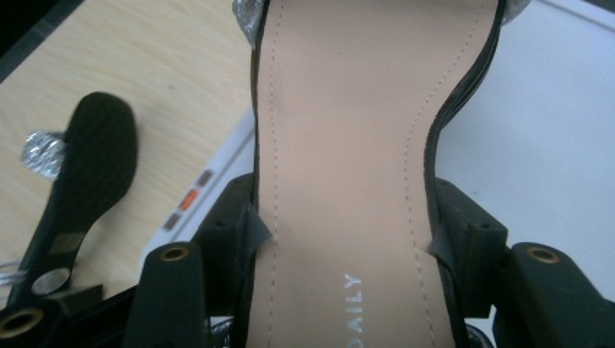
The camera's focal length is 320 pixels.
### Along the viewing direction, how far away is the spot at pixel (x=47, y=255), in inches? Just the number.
10.4

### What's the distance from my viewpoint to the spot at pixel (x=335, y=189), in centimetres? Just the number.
8.5

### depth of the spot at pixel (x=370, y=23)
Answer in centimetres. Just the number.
9.7

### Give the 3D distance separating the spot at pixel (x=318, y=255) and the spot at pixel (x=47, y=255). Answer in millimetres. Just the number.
295

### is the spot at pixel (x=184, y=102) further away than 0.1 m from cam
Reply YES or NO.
YES

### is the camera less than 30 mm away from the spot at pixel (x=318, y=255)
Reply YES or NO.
NO

